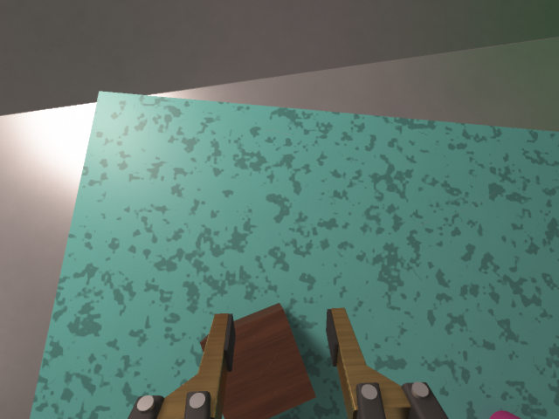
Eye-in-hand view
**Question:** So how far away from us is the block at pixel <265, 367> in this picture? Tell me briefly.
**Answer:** I'd say 19.7 cm.

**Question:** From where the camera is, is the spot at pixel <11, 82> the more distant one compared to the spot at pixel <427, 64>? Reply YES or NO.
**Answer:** YES

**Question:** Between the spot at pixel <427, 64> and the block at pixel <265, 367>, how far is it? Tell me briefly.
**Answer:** Somewhere around 30.3 cm.

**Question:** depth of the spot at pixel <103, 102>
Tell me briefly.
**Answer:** 28.8 cm.

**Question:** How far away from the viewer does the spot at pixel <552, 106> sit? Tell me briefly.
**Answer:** About 30.8 cm.

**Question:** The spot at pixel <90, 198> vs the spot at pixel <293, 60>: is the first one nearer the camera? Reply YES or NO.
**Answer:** YES

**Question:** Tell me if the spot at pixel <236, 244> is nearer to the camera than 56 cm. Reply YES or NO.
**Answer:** YES

